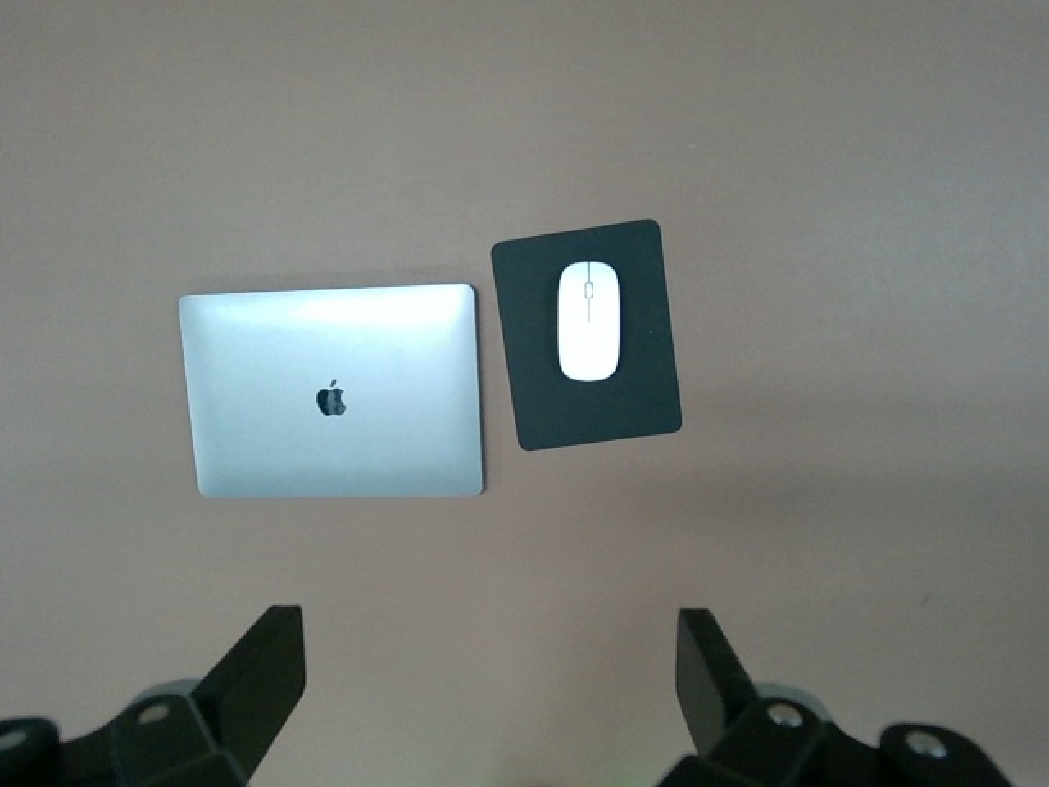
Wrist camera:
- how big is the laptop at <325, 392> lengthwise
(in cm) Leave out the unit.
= 30.3
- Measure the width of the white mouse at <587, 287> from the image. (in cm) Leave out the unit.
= 5.8
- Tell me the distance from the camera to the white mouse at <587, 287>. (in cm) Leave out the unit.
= 60.0
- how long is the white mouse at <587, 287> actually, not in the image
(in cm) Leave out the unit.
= 11.3
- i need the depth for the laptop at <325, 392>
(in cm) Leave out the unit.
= 64.2
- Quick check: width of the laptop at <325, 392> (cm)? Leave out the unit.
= 20.9
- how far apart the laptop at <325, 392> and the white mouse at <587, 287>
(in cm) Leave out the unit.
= 28.2
